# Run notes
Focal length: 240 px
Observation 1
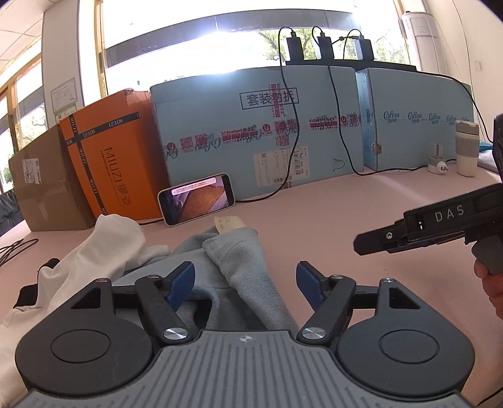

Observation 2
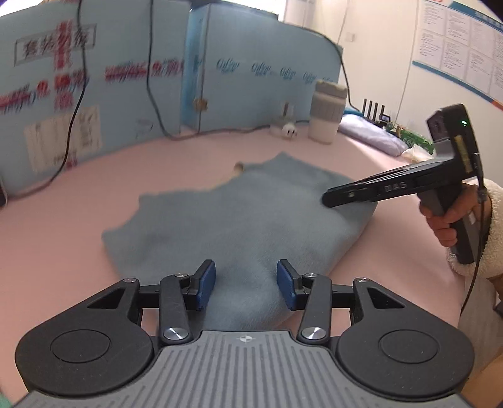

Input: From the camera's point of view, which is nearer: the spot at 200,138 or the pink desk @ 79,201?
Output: The pink desk @ 79,201
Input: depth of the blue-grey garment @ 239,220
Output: 219mm
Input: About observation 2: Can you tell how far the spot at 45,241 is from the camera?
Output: 180mm
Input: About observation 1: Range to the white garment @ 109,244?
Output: 219mm
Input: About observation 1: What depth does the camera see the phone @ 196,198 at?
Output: 457mm
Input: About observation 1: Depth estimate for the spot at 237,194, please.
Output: 505mm
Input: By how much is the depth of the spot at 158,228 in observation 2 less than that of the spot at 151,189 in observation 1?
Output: 280mm
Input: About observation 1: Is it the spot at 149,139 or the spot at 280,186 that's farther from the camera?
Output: The spot at 280,186
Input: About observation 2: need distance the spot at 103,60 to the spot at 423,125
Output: 2056mm
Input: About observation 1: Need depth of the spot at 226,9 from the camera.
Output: 2585mm
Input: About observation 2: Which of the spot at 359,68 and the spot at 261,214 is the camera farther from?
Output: The spot at 359,68
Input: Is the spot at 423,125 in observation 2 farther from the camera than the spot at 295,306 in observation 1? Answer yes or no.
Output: Yes
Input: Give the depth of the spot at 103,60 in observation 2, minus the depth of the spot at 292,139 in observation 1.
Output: -238mm
